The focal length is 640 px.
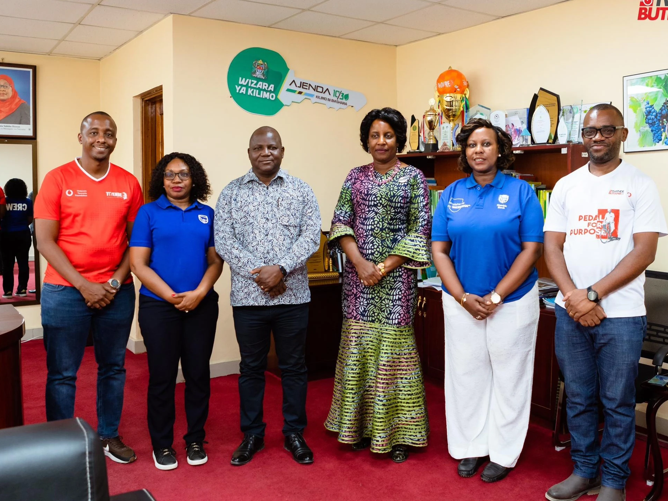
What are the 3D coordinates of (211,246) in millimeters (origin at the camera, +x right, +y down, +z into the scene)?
(-593, -21, 3097)

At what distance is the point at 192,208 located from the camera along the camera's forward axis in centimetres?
303

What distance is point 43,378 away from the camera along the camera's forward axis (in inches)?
186

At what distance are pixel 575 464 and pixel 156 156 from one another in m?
4.06

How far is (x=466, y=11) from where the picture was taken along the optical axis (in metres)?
4.29

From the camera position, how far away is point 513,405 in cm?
289

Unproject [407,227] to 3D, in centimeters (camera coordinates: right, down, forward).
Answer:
(36, -11, 312)

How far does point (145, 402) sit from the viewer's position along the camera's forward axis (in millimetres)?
4108

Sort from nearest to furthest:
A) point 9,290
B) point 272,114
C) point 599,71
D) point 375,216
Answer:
point 375,216
point 599,71
point 272,114
point 9,290

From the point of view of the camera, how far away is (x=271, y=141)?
3.03 metres

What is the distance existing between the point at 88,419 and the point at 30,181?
299 cm

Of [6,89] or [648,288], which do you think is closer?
[648,288]

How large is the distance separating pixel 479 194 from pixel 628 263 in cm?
71

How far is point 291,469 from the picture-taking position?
3.05 metres

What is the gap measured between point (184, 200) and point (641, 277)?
2046 mm

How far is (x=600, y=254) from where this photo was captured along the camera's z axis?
8.39ft

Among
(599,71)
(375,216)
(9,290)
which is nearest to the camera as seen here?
(375,216)

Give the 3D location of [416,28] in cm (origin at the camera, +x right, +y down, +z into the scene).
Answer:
(62, -168, 479)

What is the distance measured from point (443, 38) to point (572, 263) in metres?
2.85

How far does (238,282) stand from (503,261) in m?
1.22

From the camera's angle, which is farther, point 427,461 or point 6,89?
point 6,89

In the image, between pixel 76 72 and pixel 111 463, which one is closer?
pixel 111 463

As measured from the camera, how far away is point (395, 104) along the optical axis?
5536 millimetres
